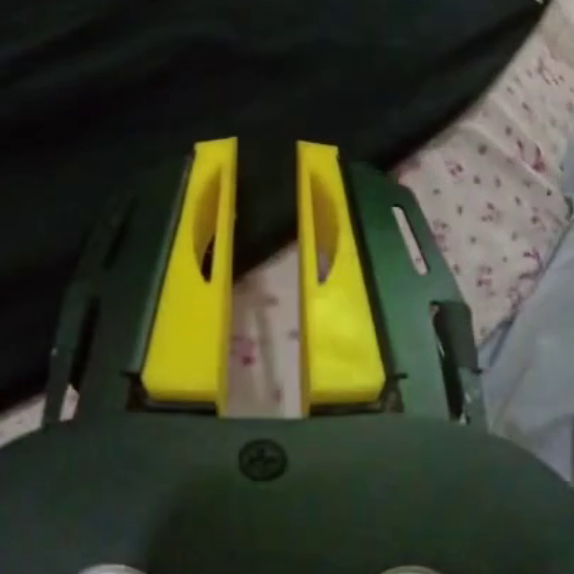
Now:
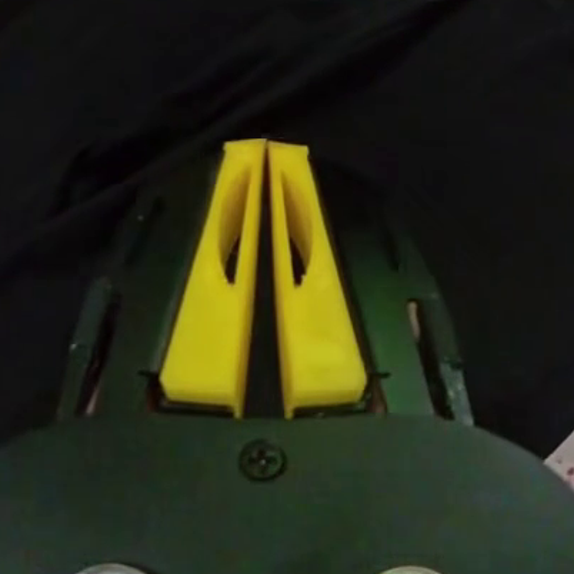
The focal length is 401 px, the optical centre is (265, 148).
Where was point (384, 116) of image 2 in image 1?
out of view
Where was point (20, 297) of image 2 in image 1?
out of view
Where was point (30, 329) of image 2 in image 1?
out of view
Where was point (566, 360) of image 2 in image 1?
[476, 61]
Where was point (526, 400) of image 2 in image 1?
[458, 77]
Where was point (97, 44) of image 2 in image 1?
out of view
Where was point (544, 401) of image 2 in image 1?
[471, 83]
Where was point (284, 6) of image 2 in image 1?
out of view
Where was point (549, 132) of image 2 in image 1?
out of view
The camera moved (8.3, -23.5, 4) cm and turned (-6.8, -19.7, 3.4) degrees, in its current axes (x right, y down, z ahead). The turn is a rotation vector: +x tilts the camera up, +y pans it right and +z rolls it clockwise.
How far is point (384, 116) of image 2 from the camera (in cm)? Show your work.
Same point in image 1: out of view, so can't triangulate
Estimated depth ≈ 21.3 cm
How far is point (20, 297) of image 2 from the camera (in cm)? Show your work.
Same point in image 1: out of view, so can't triangulate
Estimated depth ≈ 20.6 cm
